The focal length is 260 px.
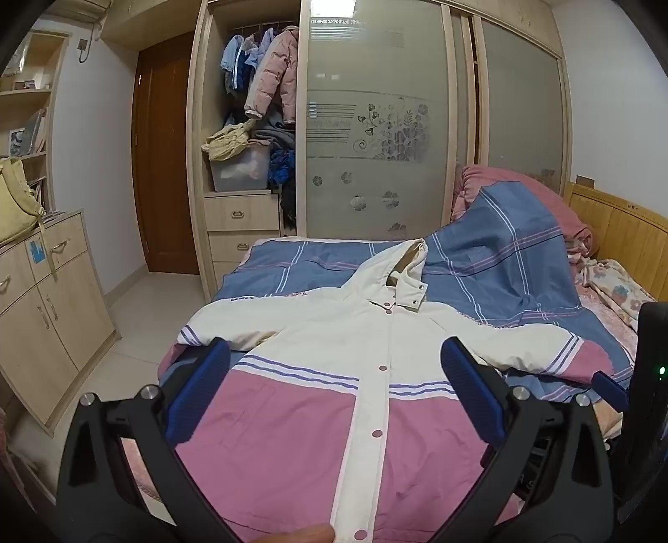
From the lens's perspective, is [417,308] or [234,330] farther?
[417,308]

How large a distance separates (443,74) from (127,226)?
2443 millimetres

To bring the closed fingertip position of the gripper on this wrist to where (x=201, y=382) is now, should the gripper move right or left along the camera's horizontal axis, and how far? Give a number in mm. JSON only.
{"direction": "left", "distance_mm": 50}

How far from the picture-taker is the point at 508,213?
76.6 cm

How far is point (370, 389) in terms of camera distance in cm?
39.6

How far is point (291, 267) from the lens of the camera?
0.85 meters

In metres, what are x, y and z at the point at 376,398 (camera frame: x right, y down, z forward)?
(0.068, 0.213, 0.375)

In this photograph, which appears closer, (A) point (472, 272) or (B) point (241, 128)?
(A) point (472, 272)

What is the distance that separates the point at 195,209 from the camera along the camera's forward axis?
3.929ft

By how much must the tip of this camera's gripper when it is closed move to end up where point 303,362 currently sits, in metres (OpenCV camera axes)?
(-0.057, 0.141, 0.319)

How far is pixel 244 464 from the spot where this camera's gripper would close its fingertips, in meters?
0.28

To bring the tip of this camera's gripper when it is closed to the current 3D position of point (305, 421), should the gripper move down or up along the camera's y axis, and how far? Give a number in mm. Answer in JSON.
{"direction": "down", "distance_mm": 190}

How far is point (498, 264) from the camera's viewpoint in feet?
2.56

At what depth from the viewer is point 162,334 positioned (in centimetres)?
121.9

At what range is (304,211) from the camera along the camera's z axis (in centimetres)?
123.5

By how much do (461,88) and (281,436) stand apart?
1.57 meters

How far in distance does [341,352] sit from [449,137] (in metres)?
1.18

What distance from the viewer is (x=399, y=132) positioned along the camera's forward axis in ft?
3.59

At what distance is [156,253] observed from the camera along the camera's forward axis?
6.050ft

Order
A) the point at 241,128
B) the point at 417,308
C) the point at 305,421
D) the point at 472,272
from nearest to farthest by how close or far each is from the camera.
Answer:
1. the point at 305,421
2. the point at 417,308
3. the point at 472,272
4. the point at 241,128

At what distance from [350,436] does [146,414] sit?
12.66 inches

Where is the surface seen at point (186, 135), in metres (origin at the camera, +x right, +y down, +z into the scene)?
(-0.754, -0.673, 1.025)

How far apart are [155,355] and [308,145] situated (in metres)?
1.33

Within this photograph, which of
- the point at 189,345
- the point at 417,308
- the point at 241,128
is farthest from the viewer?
the point at 241,128

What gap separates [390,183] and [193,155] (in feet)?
3.36

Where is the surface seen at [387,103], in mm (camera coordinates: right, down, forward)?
(255, -783, 1035)
